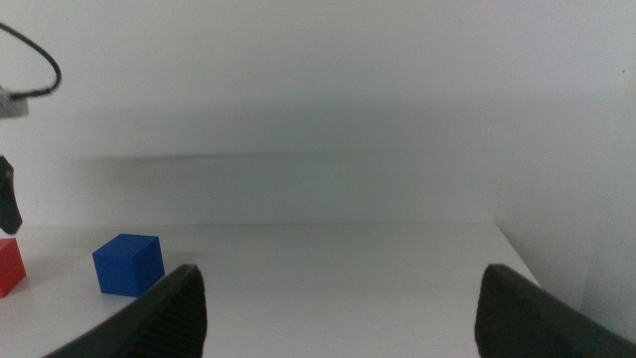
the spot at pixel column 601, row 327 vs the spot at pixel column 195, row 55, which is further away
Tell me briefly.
I'd go with the spot at pixel column 195, row 55.

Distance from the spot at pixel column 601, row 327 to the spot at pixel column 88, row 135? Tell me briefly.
I get 68 cm.

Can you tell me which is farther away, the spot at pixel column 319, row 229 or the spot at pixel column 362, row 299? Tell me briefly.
The spot at pixel column 319, row 229 is further away.

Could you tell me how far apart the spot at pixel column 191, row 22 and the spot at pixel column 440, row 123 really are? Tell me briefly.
Close to 36 cm.

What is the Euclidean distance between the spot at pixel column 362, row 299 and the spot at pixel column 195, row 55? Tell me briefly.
I'd say 38 cm.

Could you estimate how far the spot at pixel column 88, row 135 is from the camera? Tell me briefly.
That's 65 cm.

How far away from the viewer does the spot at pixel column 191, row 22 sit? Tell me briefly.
Its depth is about 59 cm.

